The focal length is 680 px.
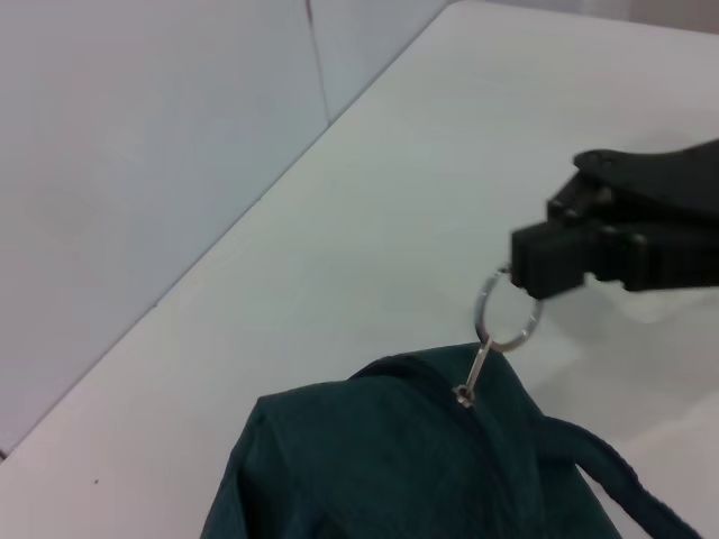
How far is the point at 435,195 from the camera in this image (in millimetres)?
522

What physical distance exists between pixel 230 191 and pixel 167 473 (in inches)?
8.93

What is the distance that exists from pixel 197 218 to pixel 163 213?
36 mm

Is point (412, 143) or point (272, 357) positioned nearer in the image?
point (272, 357)

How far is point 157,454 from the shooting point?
40.1 centimetres

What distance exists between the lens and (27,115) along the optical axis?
36.3 centimetres

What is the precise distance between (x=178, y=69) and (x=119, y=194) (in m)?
0.089

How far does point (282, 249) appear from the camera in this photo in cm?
50.3

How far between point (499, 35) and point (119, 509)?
0.534 metres

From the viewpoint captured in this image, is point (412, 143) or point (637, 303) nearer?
point (637, 303)

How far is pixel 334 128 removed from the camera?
599 mm

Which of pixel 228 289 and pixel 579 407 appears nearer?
pixel 579 407

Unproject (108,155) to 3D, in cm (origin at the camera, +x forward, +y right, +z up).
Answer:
(42.0, -14.8, 7.1)

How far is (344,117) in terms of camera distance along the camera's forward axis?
0.609m

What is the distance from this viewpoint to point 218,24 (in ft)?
1.498

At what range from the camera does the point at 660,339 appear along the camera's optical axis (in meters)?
0.408

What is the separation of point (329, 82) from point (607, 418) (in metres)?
0.361

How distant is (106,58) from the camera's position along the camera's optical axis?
39.1 centimetres

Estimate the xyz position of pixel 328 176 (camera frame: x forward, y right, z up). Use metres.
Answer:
(0.555, -0.019, 0.078)

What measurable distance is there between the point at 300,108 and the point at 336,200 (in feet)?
0.307

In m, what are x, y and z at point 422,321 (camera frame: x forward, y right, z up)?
(0.440, 0.045, -0.032)
